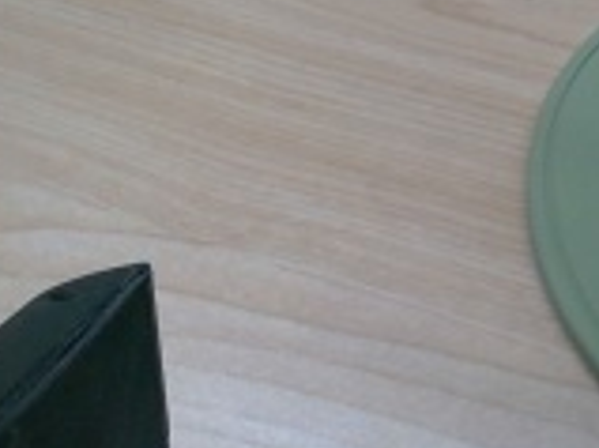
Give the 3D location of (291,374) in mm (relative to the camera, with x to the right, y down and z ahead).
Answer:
(-1, 31, 169)

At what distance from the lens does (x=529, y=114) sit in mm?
195

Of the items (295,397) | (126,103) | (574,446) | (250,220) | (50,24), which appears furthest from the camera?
(50,24)

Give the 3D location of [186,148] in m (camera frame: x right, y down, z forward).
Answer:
(-0.027, -0.019, 0.213)

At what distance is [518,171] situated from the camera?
18.6 cm

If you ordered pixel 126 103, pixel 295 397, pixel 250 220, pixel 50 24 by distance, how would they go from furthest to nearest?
1. pixel 50 24
2. pixel 126 103
3. pixel 250 220
4. pixel 295 397

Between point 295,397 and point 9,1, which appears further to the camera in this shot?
point 9,1

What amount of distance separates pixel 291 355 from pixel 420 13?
0.107 m

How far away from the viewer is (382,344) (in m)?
0.168

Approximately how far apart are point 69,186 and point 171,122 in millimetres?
29

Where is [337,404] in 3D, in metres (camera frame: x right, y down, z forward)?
(0.008, 0.036, 0.163)

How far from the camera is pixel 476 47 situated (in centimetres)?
21.3

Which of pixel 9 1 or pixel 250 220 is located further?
pixel 9 1

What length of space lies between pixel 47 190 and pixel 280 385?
85 millimetres

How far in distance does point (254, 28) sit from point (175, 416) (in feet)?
0.376

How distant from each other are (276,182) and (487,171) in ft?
0.165

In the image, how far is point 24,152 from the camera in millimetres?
225

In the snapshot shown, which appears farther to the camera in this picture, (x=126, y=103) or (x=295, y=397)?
(x=126, y=103)

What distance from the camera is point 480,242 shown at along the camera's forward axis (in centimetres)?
17.7

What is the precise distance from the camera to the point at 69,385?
3.05 inches

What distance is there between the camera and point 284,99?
0.709 feet

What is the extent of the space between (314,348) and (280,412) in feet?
0.049

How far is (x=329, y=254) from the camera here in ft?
0.604
